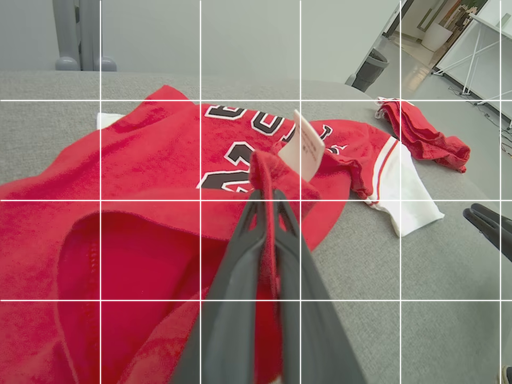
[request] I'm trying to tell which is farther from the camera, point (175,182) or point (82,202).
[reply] Point (175,182).
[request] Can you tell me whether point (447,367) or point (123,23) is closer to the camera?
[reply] Point (447,367).
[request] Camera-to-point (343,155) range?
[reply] Approximately 26.7 cm.
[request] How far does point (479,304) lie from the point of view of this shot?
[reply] Approximately 27.0 cm.
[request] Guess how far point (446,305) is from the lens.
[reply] Approximately 24.8 cm.
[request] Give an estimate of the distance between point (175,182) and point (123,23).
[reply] Approximately 49.4 cm.
